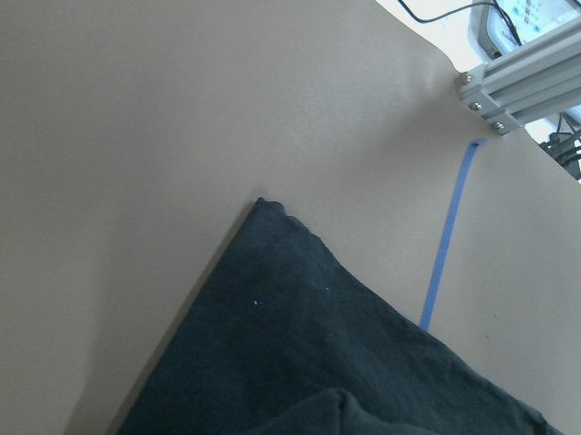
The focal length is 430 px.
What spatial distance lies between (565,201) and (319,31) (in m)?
0.327

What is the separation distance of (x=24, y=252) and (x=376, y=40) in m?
0.301

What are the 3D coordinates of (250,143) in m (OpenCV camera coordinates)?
(-0.027, -0.050, 0.289)

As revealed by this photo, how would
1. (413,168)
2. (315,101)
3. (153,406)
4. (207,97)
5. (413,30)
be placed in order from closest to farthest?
(153,406), (207,97), (315,101), (413,168), (413,30)

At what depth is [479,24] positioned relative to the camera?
0.603 metres

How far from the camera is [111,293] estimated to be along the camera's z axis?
234 millimetres

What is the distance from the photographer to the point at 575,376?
1.378 feet

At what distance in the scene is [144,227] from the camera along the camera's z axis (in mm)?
247

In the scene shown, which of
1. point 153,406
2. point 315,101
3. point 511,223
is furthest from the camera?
point 511,223

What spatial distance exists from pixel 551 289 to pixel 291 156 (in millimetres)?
307

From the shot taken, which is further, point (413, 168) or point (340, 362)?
point (413, 168)

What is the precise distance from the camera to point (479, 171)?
0.397 metres

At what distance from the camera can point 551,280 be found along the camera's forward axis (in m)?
0.425

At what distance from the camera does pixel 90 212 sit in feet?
0.770

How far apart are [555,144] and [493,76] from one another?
0.330m

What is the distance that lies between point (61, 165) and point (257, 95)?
13.3 cm

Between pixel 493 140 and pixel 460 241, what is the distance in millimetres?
114

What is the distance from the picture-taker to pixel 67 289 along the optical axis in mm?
224

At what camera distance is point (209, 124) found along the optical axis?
0.276 metres

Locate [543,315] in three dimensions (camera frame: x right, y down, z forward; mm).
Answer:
(244, 95, 411)

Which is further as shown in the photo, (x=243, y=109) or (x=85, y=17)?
(x=243, y=109)

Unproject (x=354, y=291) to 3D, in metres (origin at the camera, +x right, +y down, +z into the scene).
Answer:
(0.045, 0.052, 0.304)

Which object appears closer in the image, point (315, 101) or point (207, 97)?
point (207, 97)
